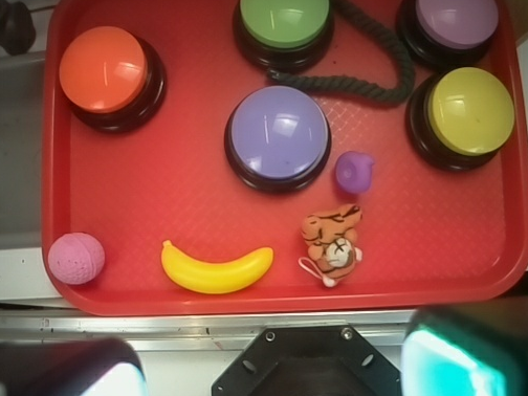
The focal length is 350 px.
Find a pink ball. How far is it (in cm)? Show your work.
Location: (74, 257)
Edges: (76, 233), (76, 284)
Size in the image = 284 - 233 = 51 px
Physical size ≈ 4.1 cm
Distance = focal length · physical size / size in the image = 350 · 4.1 / 51 = 28.1 cm
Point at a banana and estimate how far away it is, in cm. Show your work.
Location: (218, 270)
Edges: (162, 265), (265, 272)
Size in the image = √((265 - 162)² + (272 - 265)²) = 103 px
Physical size ≈ 8.4 cm
Distance = focal length · physical size / size in the image = 350 · 8.4 / 103 = 28.5 cm
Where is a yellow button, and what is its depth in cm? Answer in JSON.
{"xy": [471, 110], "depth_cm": 27.5}
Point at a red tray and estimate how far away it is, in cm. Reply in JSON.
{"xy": [172, 204], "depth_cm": 29.9}
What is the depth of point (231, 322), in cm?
28.8
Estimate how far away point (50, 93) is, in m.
0.287
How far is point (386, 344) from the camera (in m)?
0.290
